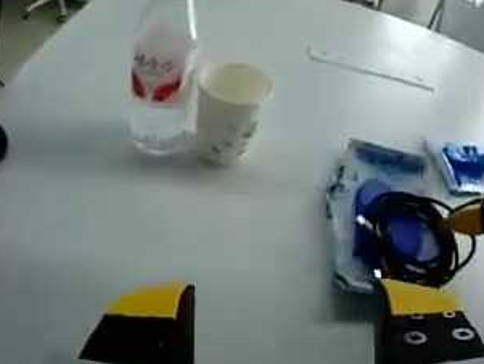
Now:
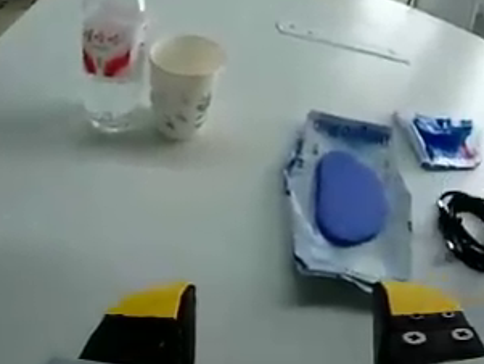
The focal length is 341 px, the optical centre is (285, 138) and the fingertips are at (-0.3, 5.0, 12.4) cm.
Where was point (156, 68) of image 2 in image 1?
[206, 95]
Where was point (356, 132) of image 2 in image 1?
[392, 161]
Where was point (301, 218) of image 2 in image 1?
[343, 240]
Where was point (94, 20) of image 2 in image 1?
[146, 45]
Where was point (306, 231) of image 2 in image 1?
[347, 252]
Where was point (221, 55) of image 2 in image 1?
[267, 84]
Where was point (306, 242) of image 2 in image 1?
[348, 262]
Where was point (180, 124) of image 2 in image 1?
[226, 150]
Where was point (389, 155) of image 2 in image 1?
[424, 185]
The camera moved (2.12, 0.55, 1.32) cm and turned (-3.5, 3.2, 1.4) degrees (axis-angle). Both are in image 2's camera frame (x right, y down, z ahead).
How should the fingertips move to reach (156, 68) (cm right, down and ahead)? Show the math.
In image 1: (206, 95)
Lens distortion: too large to triangulate
Estimated depth ≈ 25.0 cm
Right of the camera ≈ -10.1 cm
Down from the camera ≈ -5.5 cm
Offset = (right, down, depth) − fingertips = (-10.1, -5.5, 25.0) − (-0.3, 5.0, 12.4) = (-9.8, -10.5, 12.6) cm
Would closing now pinch that exact spot? no
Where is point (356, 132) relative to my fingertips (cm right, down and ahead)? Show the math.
In image 1: (392, 161)
Lens distortion: too large to triangulate
Estimated depth ≈ 36.8 cm
Right of the camera = (x − centre x) × depth / focal length = (356 − 285) × 36.8 / 341 = 7.7 cm
Down from the camera = (y − centre y) × depth / focal length = (132 − 138) × 36.8 / 341 = -0.6 cm
Offset = (right, down, depth) − fingertips = (7.7, -0.6, 36.8) − (-0.3, 5.0, 12.4) = (8.0, -5.6, 24.4) cm
Would closing now pinch that exact spot? no
